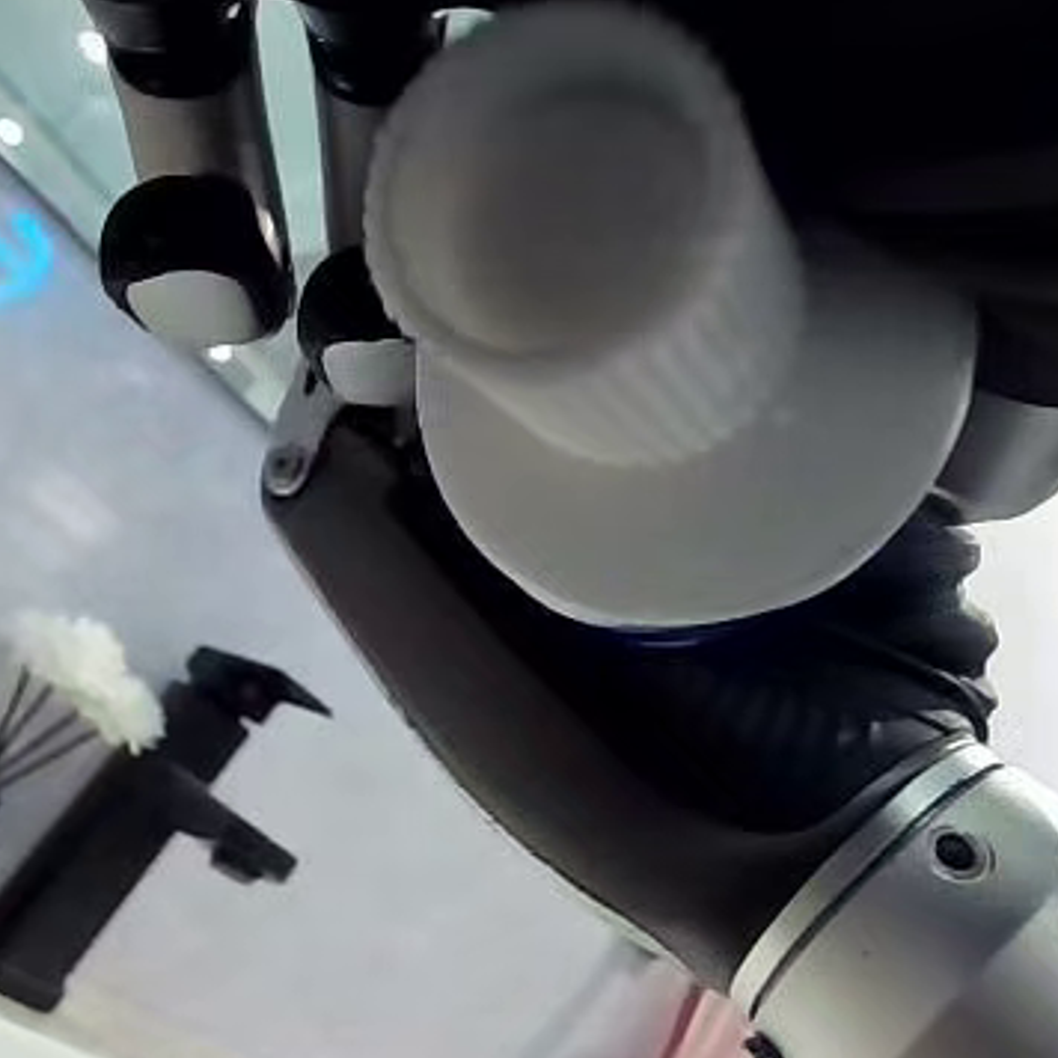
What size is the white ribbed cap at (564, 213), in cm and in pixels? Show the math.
Physical span ≈ 3.3 cm
Edge pixels: (487, 27), (666, 461)
Span in pixels = √((666 − 487)² + (461 − 27)²) = 469 px
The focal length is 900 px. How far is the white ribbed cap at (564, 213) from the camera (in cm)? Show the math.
Distance from the camera = focal length × physical span ÷ span in pixels = 900 × 3.3 ÷ 469 = 6.3 cm
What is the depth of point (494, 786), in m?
0.131
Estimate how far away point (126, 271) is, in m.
0.109
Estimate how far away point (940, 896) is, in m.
0.101
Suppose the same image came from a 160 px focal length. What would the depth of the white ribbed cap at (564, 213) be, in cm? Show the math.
Distance from the camera = focal length × physical span ÷ span in pixels = 160 × 3.3 ÷ 469 = 1.1 cm
